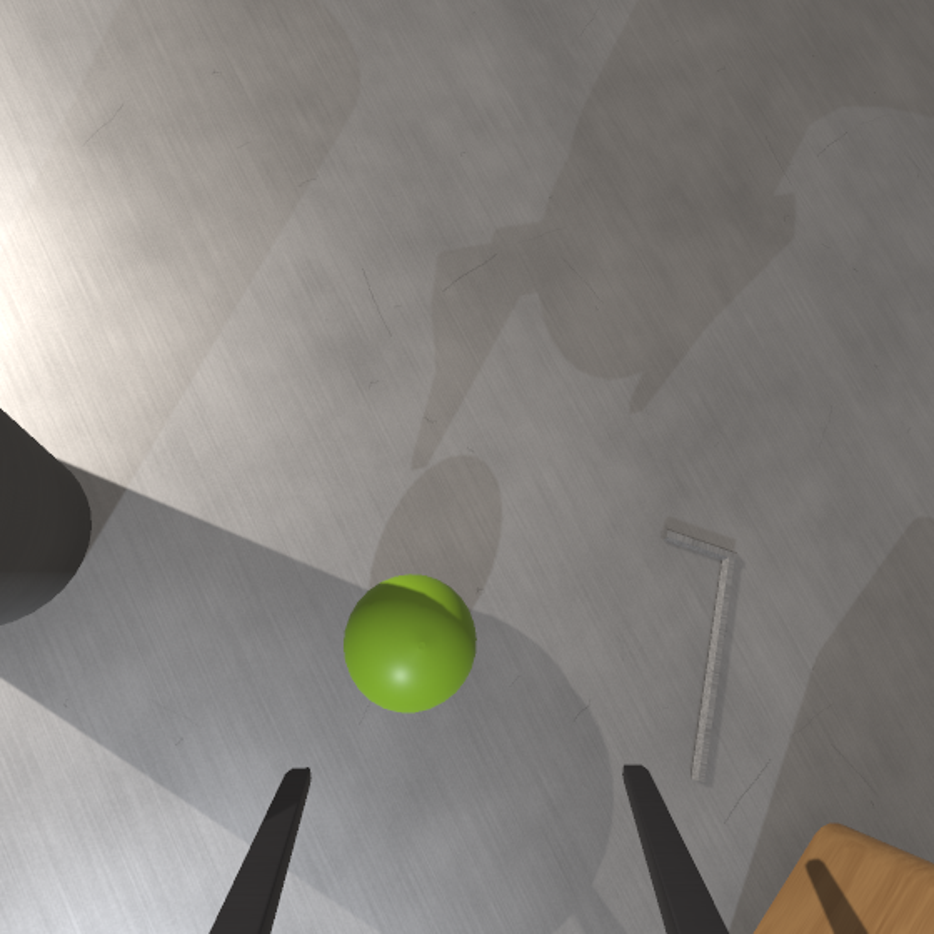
fingertips to the ball, full move in tool frame pls
Answer: Left by 1.5 cm, up by 0.6 cm and forward by 3.5 cm
How should the TCP move, along its own three axes, to reach point 929,294?
A) right by 23.7 cm, down by 7.8 cm and forward by 21.2 cm
B) left by 23.7 cm, up by 7.8 cm and forward by 21.2 cm
C) right by 23.7 cm, up by 7.8 cm and forward by 21.2 cm
D) left by 23.7 cm, down by 7.8 cm and forward by 21.2 cm
Answer: C
Right or left: which way to slide the gripper toward point 609,32?
A) left
B) right
Answer: B
Fingertips to point 42,132, what's the distance?
A) 8.5 cm
B) 4.9 cm
C) 24.7 cm
D) 14.5 cm
Answer: C
In the wrist image, what vertical offset does point 609,32 have from the end effector's pointing axis?
A) up by 19.7 cm
B) down by 19.7 cm
Answer: A
